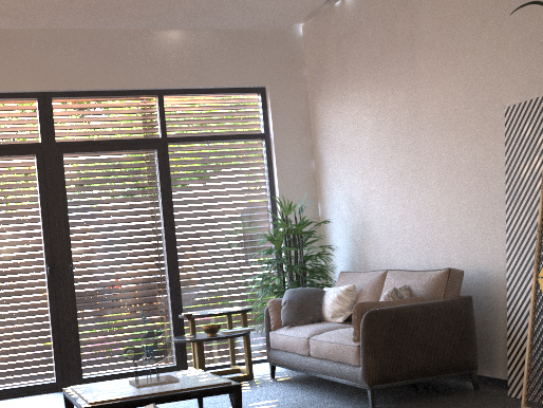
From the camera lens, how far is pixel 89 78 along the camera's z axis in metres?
9.37

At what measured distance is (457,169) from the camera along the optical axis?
285 inches

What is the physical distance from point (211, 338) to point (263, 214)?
2046 mm

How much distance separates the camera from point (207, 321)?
974cm

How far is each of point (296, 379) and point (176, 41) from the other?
3702mm

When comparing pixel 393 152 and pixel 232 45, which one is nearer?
pixel 393 152

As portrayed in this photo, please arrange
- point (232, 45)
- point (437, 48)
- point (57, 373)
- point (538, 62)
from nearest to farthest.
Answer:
1. point (538, 62)
2. point (437, 48)
3. point (57, 373)
4. point (232, 45)

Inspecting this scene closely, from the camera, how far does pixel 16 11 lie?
8.27 m

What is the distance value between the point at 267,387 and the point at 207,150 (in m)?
2.91

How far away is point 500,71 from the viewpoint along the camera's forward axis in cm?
659

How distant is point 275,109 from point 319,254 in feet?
5.57

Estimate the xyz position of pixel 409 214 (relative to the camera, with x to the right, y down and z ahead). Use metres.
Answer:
(1.20, 0.09, 8.05)

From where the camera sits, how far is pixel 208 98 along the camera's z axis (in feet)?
32.6

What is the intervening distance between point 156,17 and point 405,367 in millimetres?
4203

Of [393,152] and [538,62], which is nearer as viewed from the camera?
[538,62]

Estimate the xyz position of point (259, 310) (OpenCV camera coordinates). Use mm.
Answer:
(-126, 1128, 9927)

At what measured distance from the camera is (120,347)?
943 centimetres

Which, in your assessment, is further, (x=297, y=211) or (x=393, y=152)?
(x=297, y=211)

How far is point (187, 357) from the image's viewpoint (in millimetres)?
9639

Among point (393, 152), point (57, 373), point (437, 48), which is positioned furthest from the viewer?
point (57, 373)

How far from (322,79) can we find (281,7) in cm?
110

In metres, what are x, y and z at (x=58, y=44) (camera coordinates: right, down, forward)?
(-2.06, -1.54, 9.30)

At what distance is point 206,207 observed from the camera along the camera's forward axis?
9829 mm
